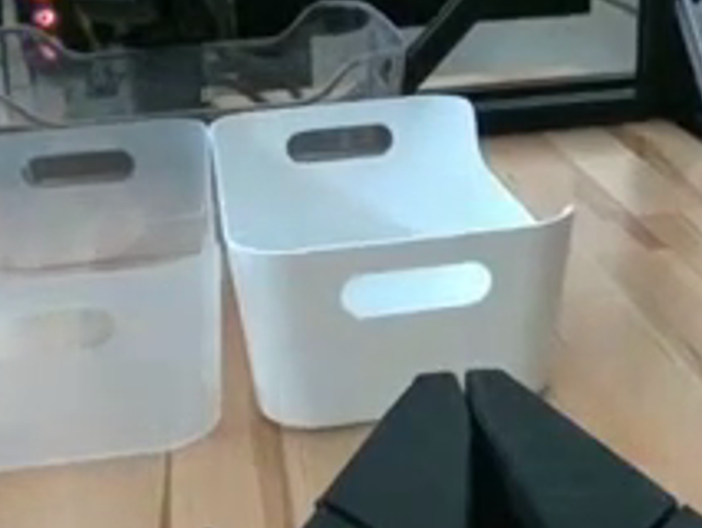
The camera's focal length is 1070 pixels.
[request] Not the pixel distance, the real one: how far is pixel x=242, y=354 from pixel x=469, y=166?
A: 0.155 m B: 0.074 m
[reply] A
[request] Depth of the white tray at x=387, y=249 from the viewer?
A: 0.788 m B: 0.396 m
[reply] B
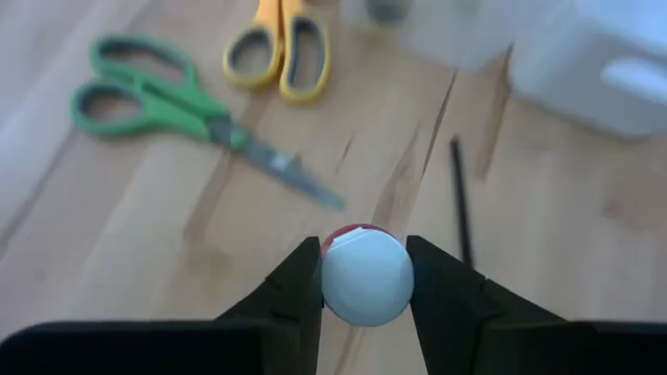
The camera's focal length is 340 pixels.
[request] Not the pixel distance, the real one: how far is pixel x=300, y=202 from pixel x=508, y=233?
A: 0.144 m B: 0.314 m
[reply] A
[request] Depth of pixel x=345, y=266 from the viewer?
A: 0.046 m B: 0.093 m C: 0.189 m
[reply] B
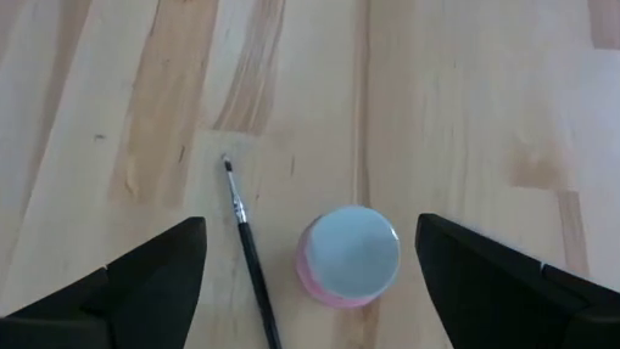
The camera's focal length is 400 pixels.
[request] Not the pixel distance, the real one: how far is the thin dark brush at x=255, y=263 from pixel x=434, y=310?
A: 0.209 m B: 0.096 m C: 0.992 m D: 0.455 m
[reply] B
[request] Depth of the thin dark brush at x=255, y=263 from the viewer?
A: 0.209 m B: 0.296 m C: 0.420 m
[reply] A
